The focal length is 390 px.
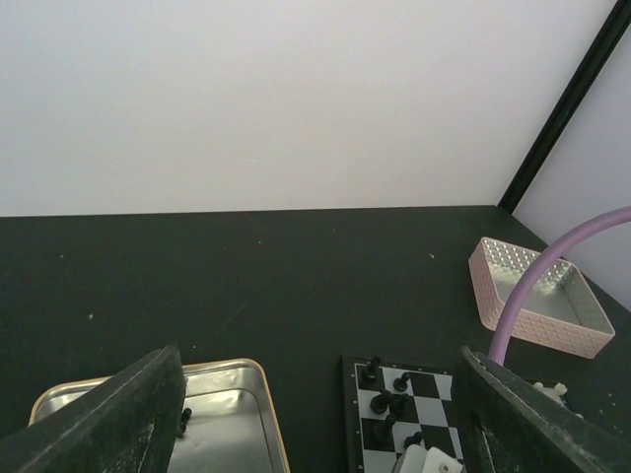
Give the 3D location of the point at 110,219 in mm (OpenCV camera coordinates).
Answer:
(-304, -30, 567)

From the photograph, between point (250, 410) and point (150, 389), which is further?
point (250, 410)

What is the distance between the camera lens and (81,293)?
45.0 cm

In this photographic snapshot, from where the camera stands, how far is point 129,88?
0.504 meters

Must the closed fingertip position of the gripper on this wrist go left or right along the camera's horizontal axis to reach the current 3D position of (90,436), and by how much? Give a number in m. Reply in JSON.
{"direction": "left", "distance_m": 0.036}

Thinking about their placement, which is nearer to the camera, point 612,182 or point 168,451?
point 168,451

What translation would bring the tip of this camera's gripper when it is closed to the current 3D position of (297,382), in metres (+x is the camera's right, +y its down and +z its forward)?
(-0.022, 0.122, 0.322)

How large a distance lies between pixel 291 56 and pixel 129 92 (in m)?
0.226

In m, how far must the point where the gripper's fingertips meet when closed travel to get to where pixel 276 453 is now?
0.271

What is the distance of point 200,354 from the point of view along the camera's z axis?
1.378ft

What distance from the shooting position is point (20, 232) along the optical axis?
507 millimetres

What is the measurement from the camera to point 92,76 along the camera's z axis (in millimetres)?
480

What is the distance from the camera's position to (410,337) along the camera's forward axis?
506mm

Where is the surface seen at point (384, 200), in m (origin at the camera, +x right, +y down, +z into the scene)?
(0.137, -0.079, 0.793)

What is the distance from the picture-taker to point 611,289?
737mm

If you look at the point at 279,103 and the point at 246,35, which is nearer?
the point at 246,35

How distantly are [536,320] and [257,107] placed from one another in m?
0.502

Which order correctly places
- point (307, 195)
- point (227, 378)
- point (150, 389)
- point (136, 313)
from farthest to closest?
point (307, 195) > point (136, 313) > point (227, 378) > point (150, 389)

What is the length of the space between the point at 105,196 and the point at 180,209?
0.113 m

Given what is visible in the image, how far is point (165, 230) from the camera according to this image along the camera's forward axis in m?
0.574

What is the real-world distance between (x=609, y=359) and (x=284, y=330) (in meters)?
0.480

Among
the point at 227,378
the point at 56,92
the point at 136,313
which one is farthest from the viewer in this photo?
the point at 56,92

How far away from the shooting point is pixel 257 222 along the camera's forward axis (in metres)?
0.639

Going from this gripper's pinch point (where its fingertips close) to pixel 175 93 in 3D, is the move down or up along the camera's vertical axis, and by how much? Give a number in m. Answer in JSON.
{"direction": "up", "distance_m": 0.234}

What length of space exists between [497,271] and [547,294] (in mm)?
90

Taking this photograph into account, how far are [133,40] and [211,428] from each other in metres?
0.455

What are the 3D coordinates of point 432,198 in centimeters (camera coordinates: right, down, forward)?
(25.1, -8.9, 84.1)
